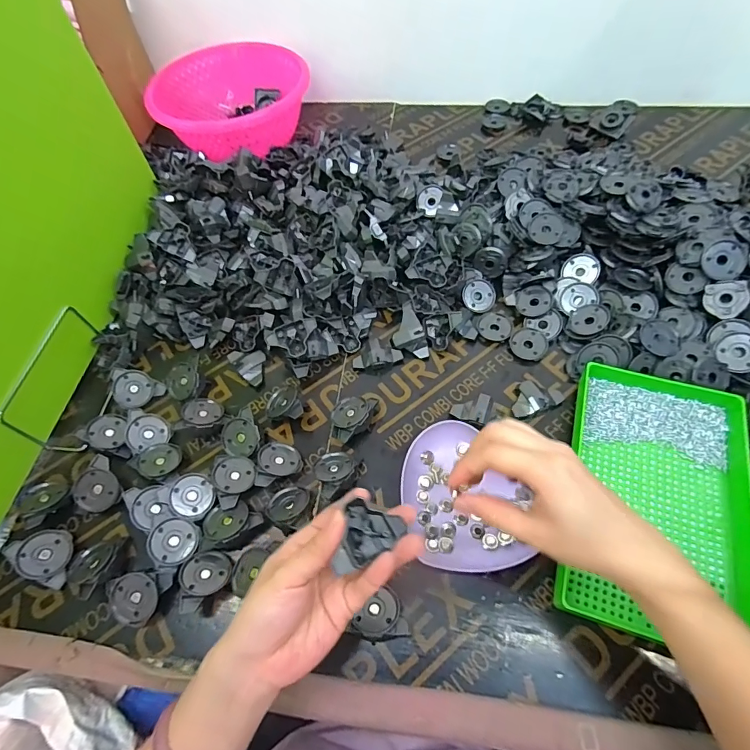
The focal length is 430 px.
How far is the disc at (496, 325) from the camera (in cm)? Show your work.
Opposite edges: (476, 326), (512, 326)
True size ≈ 4.6 cm
Size in the image = 512 − 476 = 36 px
Depth = focal length × true size / size in the image = 430 × 4.6 / 36 = 54.9 cm
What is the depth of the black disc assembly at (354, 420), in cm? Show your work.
Opposite edges: (332, 411), (378, 411)
True size ≈ 5.2 cm
Size in the image = 378 − 332 = 46 px
Depth = focal length × true size / size in the image = 430 × 5.2 / 46 = 48.6 cm
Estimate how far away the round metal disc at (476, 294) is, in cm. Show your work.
Opposite edges: (478, 278), (478, 313)
True size ≈ 4.6 cm
Size in the image = 313 − 278 = 35 px
Depth = focal length × true size / size in the image = 430 × 4.6 / 35 = 56.5 cm
